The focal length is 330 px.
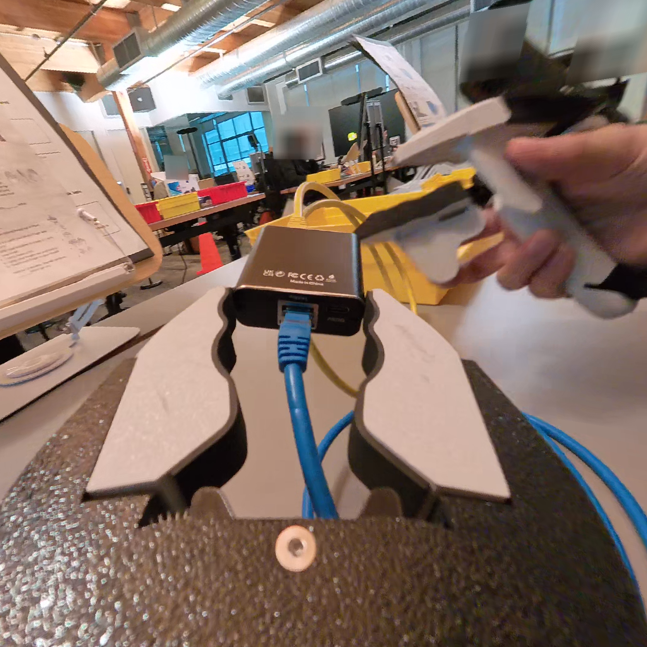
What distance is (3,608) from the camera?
4.3cm

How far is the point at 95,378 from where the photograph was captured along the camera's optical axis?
14.48 inches

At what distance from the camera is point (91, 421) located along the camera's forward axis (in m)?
0.069

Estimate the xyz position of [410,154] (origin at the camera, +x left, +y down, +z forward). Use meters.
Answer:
(-0.039, -0.078, 0.157)

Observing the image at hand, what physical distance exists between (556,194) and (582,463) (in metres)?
0.148

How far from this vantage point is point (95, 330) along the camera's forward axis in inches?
19.79

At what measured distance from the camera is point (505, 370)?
0.275m

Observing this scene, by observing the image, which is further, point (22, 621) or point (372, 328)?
point (372, 328)

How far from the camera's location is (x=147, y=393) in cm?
7.6

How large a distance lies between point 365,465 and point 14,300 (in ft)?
1.274

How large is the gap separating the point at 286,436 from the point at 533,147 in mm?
224

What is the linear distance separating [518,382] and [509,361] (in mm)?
27

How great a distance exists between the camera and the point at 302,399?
107 millimetres

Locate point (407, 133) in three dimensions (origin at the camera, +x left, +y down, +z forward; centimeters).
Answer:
(-115.7, -271.5, 482.0)

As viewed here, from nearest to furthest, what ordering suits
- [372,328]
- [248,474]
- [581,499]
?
[581,499], [372,328], [248,474]

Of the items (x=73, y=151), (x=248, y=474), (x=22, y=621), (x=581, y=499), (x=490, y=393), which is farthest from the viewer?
(x=73, y=151)

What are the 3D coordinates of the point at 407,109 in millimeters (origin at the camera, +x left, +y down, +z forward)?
(-250, -665, 1050)

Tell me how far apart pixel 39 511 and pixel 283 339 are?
80 mm

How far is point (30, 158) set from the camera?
1.195 feet

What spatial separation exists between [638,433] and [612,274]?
9.2 centimetres

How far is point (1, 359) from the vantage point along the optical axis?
1473 mm
